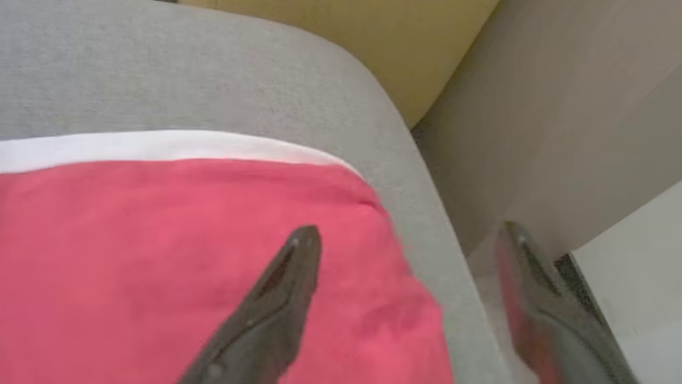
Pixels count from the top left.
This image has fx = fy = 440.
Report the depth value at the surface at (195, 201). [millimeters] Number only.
206
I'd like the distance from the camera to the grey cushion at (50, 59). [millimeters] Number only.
248
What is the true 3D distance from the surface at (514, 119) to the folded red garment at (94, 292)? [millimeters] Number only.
444
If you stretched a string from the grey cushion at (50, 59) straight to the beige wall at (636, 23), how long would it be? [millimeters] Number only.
421
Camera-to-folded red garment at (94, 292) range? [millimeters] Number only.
176
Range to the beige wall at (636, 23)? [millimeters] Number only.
350
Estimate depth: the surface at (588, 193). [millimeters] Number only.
467
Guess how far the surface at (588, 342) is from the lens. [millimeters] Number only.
68
